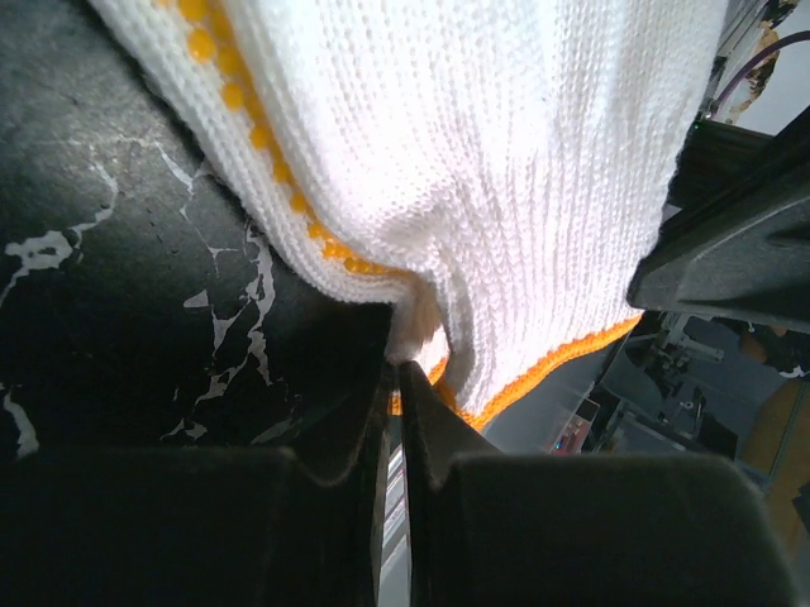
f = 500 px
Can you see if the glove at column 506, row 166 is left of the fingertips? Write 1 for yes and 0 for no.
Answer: 0
